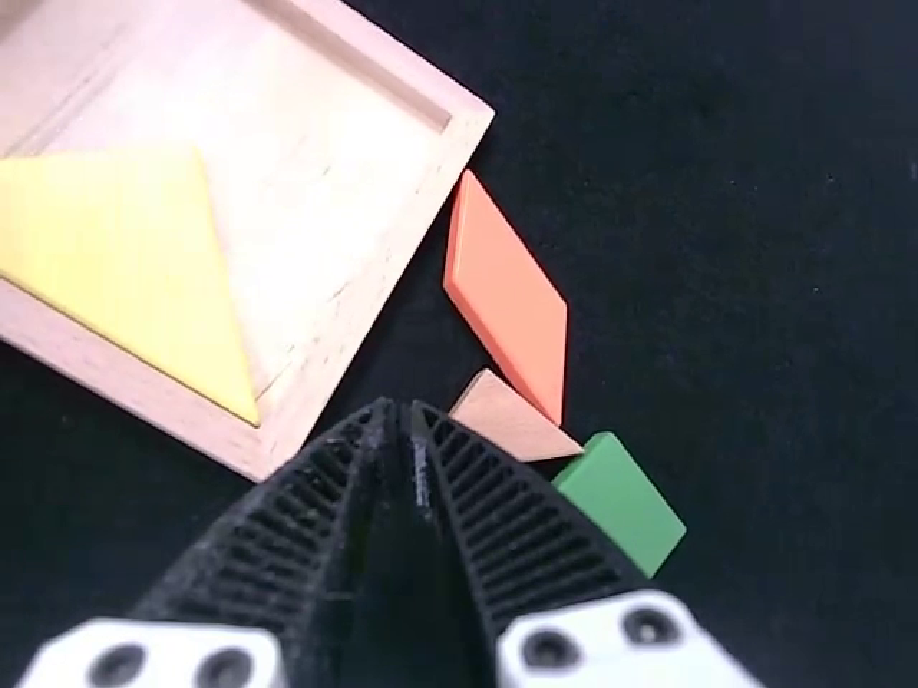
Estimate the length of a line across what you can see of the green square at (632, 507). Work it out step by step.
True size ≈ 3.4 cm
Endpoints: (581, 458), (673, 546)
Size in the image = √((673 − 581)² + (546 − 458)²) = 127 px
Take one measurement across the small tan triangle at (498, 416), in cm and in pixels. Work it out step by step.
True size ≈ 2.8 cm
Endpoints: (466, 390), (551, 458)
Size in the image = √((551 − 466)² + (458 − 390)²) = 109 px
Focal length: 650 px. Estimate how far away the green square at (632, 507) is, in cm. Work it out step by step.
Distance from the camera = focal length × true size / size in the image = 650 × 3.4 / 127 = 17.4 cm
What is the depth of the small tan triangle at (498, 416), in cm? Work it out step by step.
Distance from the camera = focal length × true size / size in the image = 650 × 2.8 / 109 = 16.7 cm
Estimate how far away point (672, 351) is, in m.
0.202
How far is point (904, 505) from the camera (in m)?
0.219
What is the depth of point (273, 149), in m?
0.171
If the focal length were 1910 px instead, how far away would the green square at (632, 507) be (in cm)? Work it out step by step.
Distance from the camera = focal length × true size / size in the image = 1910 × 3.4 / 127 = 51.1 cm
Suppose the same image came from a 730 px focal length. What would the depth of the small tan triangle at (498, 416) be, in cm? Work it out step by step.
Distance from the camera = focal length × true size / size in the image = 730 × 2.8 / 109 = 18.8 cm
